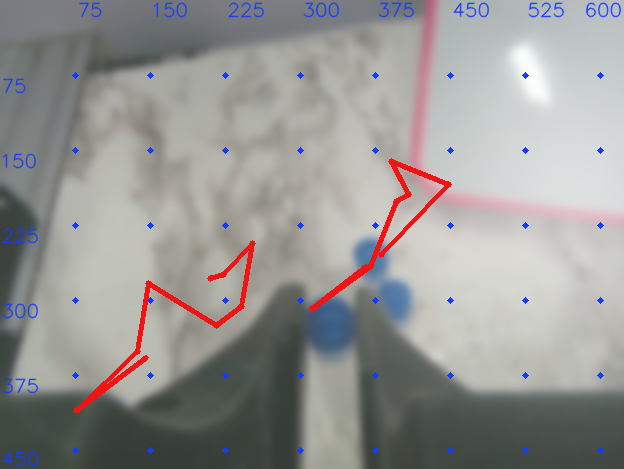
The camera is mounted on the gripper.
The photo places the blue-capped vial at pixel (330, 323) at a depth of 14.5 cm.
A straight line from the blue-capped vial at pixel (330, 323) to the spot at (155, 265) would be 20.4 cm long.
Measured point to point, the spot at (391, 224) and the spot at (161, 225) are 14.1 cm apart.
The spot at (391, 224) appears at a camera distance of 31.5 cm.
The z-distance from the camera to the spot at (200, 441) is 4.5 cm.
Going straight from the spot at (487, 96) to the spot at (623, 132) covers 6.9 cm.
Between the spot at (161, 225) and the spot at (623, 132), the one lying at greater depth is the spot at (161, 225).
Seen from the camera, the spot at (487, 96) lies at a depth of 27.7 cm.
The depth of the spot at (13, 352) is 30.8 cm.
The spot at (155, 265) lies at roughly 32.5 cm from the camera.
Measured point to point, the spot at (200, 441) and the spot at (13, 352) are 30.7 cm apart.
